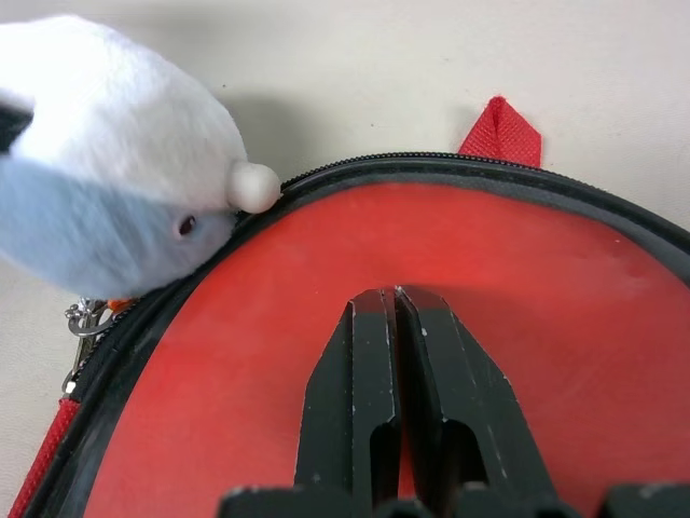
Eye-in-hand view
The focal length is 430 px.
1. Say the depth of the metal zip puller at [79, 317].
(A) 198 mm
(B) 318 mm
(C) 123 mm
(C) 123 mm
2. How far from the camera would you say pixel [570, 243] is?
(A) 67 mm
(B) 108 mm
(B) 108 mm
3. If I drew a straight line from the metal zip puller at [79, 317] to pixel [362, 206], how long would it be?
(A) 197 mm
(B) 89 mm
(B) 89 mm
